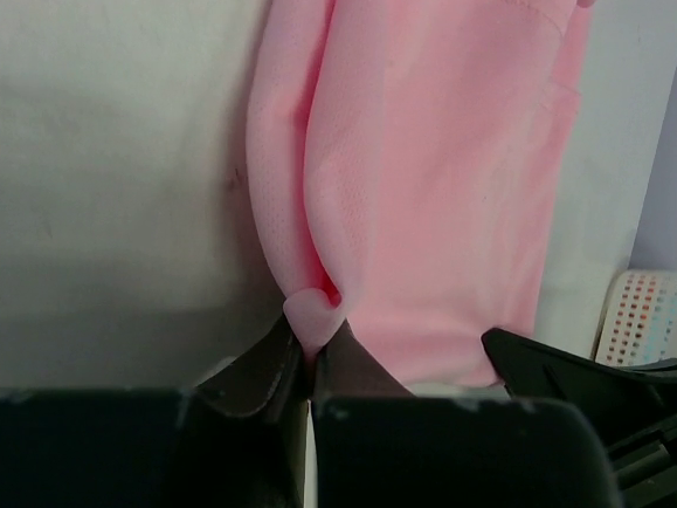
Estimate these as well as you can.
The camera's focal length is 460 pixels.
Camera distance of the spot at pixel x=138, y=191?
~0.107 m

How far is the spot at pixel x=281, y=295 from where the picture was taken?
~0.150 m

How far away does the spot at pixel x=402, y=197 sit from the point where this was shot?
~0.183 m

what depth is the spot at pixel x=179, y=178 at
~0.114 m

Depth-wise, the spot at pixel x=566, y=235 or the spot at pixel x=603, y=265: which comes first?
the spot at pixel x=566, y=235

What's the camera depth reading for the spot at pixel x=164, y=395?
~0.033 m

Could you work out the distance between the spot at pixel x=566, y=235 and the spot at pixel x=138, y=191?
~0.367 m

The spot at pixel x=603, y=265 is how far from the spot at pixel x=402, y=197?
~0.452 m

